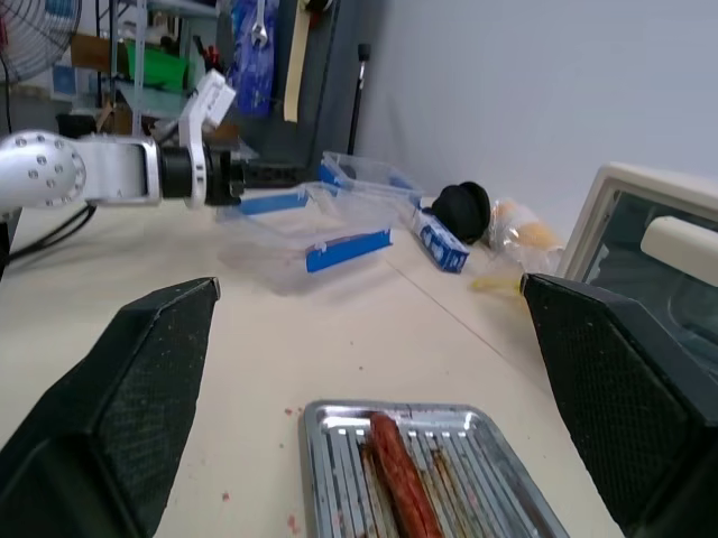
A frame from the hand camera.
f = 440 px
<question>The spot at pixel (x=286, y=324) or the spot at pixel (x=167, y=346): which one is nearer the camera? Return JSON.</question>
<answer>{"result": "spot at pixel (x=167, y=346)"}</answer>
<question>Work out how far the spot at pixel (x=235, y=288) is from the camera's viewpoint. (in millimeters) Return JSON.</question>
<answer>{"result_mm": 436}</answer>
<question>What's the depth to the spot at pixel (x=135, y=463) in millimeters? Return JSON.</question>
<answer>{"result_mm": 63}</answer>
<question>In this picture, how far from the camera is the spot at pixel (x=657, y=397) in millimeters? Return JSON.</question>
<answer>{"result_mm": 61}</answer>
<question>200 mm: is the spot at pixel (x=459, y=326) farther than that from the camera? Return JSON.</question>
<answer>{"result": true}</answer>
